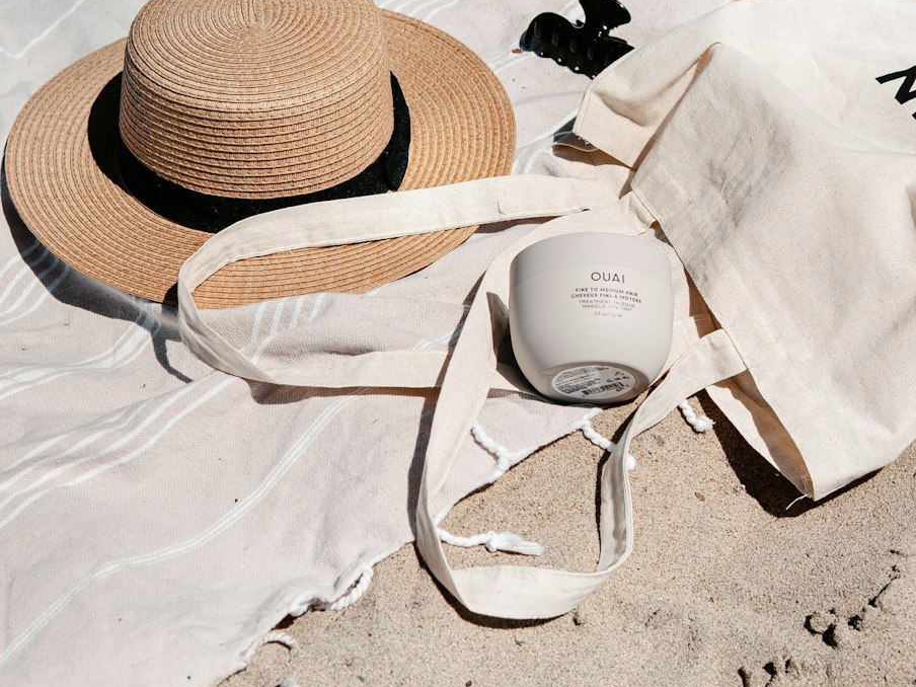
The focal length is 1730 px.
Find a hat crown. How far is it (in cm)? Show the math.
Position in the image: (258, 80)
Endpoints: (124, 97), (389, 64)
Apparent size = sqrt((389 - 124)^2 + (97 - 64)^2) = 267 px
True size ≈ 16.2 cm
Distance from the camera = focal length * true size / apparent size = 1730 * 16.2 / 267 = 105.0 cm
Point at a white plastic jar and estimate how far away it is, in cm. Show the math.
Position in the image: (591, 315)
Endpoints: (577, 400), (604, 235)
Apparent size = sqrt((604 - 577)^2 + (400 - 235)^2) = 167 px
True size ≈ 9.7 cm
Distance from the camera = focal length * true size / apparent size = 1730 * 9.7 / 167 = 100.5 cm
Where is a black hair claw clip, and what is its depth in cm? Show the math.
Position in the image: (582, 36)
Endpoints: (522, 48), (628, 23)
Apparent size = sqrt((628 - 522)^2 + (48 - 23)^2) = 109 px
True size ≈ 8.0 cm
Distance from the camera = focal length * true size / apparent size = 1730 * 8.0 / 109 = 127.0 cm
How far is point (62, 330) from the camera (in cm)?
110.2
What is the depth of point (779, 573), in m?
0.988
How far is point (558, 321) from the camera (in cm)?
98.7
